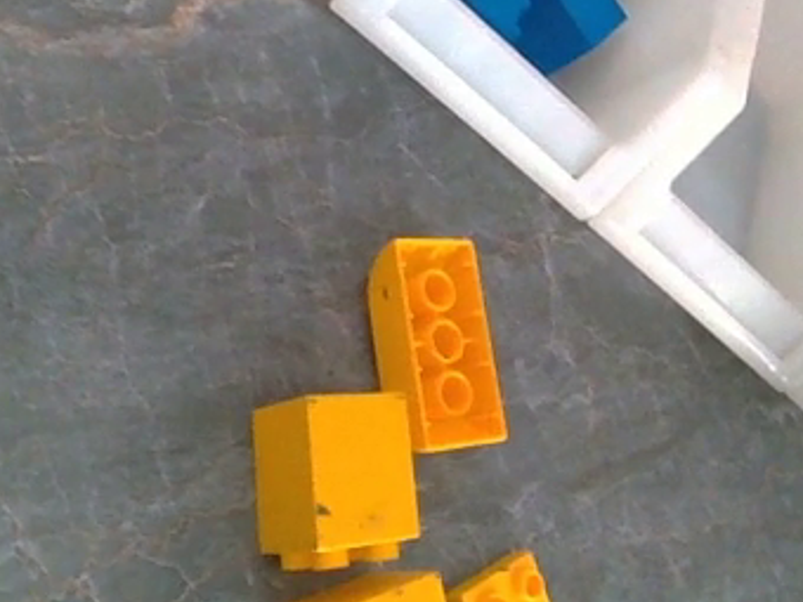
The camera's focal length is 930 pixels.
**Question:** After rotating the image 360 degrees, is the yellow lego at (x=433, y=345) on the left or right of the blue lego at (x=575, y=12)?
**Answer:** Left.

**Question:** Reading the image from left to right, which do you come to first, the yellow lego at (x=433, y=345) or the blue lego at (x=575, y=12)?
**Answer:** The yellow lego.

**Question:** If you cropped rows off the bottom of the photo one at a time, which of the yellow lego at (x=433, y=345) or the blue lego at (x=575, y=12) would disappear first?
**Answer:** The yellow lego.

